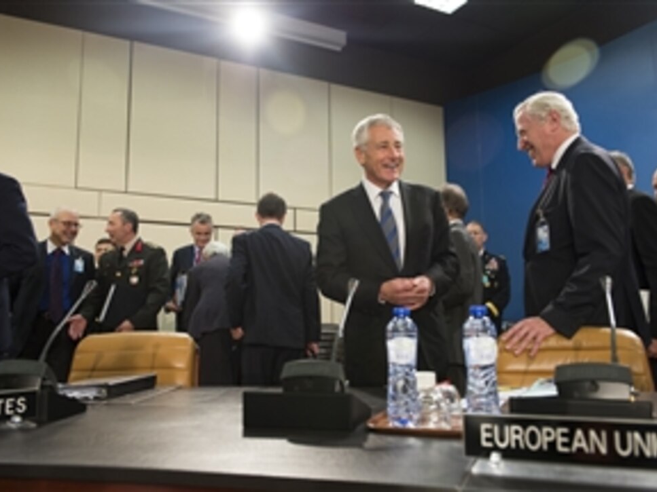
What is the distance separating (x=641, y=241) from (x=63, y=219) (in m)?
3.18

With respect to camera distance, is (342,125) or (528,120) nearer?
(528,120)

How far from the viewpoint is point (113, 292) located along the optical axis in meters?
3.65

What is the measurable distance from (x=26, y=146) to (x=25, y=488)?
4575mm

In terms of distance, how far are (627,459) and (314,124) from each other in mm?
5514

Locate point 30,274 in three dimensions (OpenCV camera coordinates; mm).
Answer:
(-1712, 164, 3500)

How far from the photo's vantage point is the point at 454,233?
2884 mm

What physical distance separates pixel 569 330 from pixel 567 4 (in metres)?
4.48

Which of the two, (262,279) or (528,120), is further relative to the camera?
(262,279)

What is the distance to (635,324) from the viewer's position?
5.79 feet

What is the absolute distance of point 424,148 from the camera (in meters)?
6.40

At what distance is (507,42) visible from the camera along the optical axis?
5737 millimetres

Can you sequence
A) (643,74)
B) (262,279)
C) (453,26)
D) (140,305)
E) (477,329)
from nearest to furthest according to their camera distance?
(477,329), (262,279), (140,305), (643,74), (453,26)

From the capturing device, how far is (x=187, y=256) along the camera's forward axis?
14.1 ft

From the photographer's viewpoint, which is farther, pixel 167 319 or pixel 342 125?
pixel 342 125

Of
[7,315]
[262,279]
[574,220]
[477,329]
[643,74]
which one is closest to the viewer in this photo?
[477,329]

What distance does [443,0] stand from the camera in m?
4.97

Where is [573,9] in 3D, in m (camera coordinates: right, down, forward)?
(2.10, -2.03, 5.11)

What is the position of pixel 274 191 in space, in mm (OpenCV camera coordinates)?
(-499, -506, 5614)

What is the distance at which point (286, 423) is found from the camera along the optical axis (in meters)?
0.92

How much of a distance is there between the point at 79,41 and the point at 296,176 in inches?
85.4

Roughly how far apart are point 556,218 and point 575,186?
0.11m

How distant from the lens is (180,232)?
205 inches
